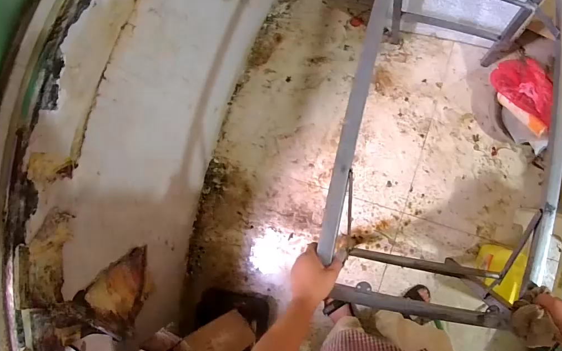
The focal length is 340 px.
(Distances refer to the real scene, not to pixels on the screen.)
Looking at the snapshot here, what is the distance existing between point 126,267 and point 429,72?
128.5 cm

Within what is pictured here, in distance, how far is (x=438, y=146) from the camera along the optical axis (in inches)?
46.11

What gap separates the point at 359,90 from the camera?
576 mm

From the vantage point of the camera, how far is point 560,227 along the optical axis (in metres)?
0.71

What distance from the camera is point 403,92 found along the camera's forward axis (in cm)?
122.0

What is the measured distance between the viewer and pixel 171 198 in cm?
120.7

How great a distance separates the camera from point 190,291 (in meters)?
1.43

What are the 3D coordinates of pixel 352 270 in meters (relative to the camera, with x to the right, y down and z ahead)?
(0.264, 0.356, 1.230)

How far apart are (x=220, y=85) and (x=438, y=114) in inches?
33.50

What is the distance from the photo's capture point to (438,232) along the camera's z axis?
1.14 metres

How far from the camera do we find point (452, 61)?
47.10 inches

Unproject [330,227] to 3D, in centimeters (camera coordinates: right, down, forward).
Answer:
(8.2, 8.6, 55.8)

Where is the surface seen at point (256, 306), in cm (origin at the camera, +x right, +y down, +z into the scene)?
(-11.7, 50.5, 127.8)

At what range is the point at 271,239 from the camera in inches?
51.65
